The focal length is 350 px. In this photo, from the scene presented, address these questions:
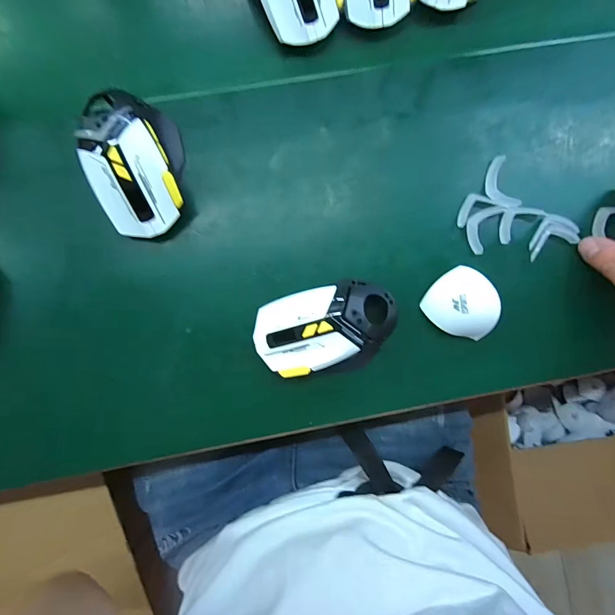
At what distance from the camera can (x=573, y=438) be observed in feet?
2.432

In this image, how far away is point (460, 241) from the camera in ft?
1.032

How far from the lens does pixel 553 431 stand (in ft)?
2.442

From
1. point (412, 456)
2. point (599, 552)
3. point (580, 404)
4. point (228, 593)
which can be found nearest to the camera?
point (228, 593)

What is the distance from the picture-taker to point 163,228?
0.288 meters

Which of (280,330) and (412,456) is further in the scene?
(412,456)

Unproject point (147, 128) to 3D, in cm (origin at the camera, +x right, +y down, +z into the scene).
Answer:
(-12.1, -13.6, 26.8)

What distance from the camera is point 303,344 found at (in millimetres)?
279

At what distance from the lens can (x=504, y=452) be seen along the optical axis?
641 millimetres

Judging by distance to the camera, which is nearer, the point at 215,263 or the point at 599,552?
the point at 215,263

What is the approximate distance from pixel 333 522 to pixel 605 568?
118.9 centimetres

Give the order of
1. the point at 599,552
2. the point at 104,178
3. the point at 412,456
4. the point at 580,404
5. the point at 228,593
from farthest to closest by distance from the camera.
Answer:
the point at 599,552 → the point at 580,404 → the point at 412,456 → the point at 228,593 → the point at 104,178

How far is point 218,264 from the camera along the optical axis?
1.006ft

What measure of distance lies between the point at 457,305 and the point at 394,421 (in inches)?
7.51

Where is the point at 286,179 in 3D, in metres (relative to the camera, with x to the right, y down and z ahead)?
(-0.018, -0.111, 0.306)

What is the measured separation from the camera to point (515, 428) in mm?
706

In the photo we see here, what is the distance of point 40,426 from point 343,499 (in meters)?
0.283

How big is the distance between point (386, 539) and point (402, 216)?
28.2 cm

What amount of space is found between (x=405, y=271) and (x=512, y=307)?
0.493ft

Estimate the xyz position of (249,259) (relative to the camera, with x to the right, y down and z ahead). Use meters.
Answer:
(-0.051, -0.042, 0.309)

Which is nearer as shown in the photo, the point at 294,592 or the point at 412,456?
the point at 294,592

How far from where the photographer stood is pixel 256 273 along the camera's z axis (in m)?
0.310

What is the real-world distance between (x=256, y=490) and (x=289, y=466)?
0.044 m
